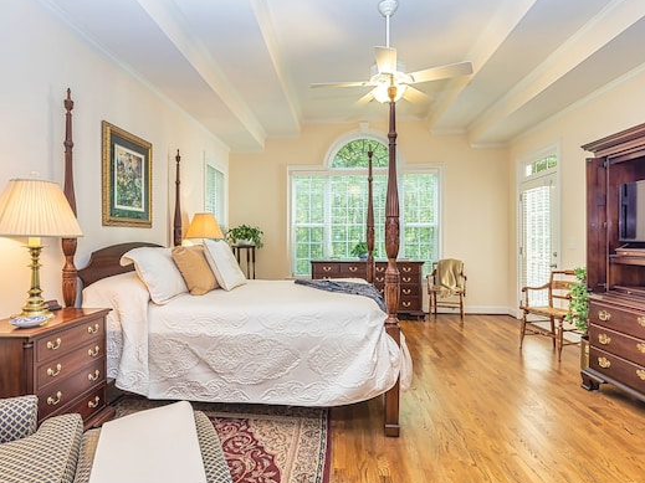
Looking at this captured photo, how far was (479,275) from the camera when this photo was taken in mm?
5985

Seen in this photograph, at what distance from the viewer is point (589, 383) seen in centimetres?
310

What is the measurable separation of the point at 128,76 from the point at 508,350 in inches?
178

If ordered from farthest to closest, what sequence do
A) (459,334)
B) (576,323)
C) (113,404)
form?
(459,334) → (576,323) → (113,404)

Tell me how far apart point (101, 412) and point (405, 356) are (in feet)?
6.00

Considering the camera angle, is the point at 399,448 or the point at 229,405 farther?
the point at 229,405

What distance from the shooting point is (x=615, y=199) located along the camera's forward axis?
3090 mm

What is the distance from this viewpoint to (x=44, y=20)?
2198 mm

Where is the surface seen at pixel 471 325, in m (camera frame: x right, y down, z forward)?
(2.01, 1.14, 5.19)

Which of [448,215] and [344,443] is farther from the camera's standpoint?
[448,215]

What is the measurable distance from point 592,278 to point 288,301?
2548 millimetres

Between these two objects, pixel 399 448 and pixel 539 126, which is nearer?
pixel 399 448

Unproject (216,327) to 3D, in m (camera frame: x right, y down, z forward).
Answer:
(-0.68, 0.55, 2.40)

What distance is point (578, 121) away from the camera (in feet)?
13.8

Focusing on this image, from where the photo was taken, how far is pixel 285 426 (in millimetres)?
2403

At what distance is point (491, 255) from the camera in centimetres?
598

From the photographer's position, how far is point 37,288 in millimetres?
1842

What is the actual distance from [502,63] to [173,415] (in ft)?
13.1

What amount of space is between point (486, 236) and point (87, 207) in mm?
5415

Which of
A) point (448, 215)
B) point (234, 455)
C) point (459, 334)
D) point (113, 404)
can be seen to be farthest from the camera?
point (448, 215)

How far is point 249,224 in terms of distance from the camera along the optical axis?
6.16 m

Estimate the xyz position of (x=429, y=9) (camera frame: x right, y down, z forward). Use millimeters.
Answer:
(892, -1948, 3170)

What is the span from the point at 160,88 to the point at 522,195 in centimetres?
493
